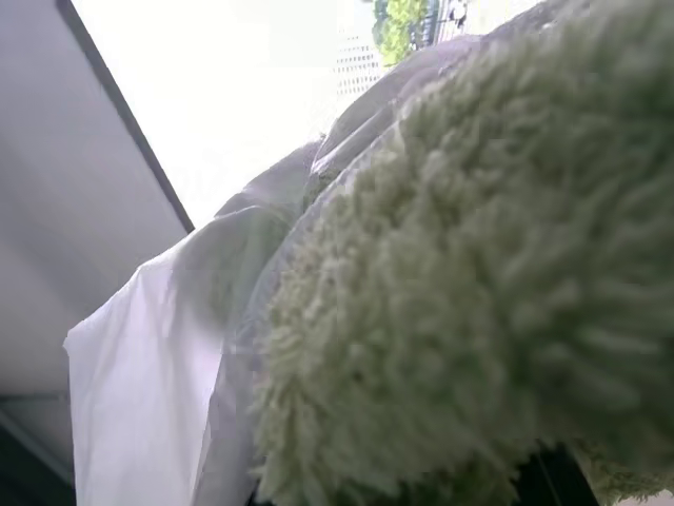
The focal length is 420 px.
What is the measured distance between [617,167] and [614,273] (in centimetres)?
1.7

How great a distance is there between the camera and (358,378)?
0.072m

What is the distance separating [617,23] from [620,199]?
0.028 meters

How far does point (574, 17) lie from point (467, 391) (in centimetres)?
6.6

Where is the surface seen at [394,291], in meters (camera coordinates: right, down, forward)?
(0.011, 0.007, 0.074)

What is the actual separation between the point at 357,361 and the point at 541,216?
0.127 ft

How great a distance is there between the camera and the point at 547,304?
0.204 ft

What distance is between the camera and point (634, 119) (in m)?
0.062

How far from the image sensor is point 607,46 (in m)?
0.065

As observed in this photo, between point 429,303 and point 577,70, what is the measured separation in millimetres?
45

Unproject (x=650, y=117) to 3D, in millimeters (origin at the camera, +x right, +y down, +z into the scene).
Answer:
(47, -20, 60)

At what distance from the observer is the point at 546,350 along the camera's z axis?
0.203 ft

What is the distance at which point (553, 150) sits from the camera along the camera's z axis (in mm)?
67

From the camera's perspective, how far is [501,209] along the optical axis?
69 mm

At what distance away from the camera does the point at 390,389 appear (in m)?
0.070

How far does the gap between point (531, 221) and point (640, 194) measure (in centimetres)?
1.5

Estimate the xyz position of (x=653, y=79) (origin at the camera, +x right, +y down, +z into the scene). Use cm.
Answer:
(4.7, -2.5, 6.0)

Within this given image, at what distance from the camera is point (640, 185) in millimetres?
60
